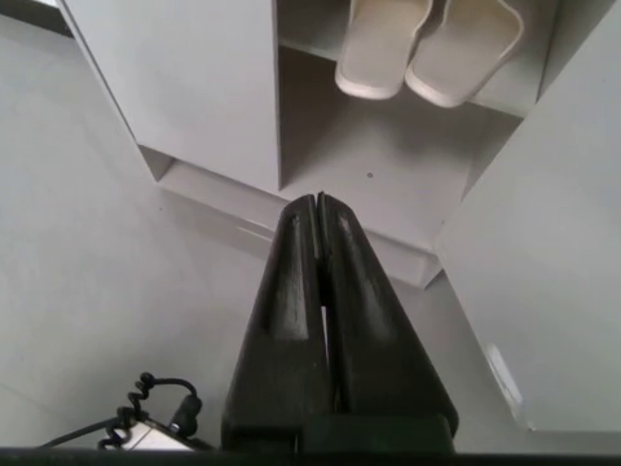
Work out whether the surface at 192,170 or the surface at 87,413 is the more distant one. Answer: The surface at 192,170 is the more distant one.
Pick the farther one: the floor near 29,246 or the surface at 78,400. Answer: Looks like the floor near 29,246.
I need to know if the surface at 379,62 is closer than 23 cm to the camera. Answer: no
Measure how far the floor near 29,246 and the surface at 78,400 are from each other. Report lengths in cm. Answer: 34.1 cm
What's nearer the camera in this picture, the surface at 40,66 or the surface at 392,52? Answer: It looks like the surface at 392,52 is nearer.
